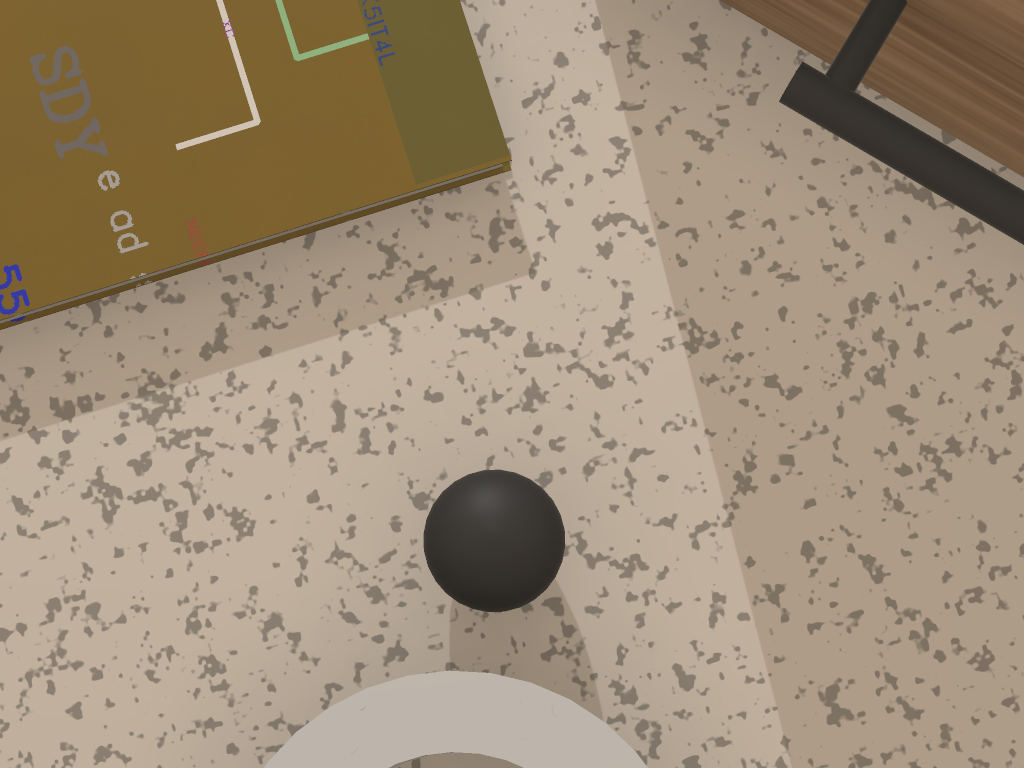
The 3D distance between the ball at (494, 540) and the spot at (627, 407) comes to 0.062 m.
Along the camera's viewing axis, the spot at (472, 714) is 0.683 m out.
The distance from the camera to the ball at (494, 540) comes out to 0.701 m.
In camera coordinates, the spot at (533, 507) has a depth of 0.707 m.
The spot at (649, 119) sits 0.751 m from the camera.
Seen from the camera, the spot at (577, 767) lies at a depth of 0.682 m.
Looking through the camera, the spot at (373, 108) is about 0.738 m away.
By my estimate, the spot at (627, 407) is 0.742 m from the camera.
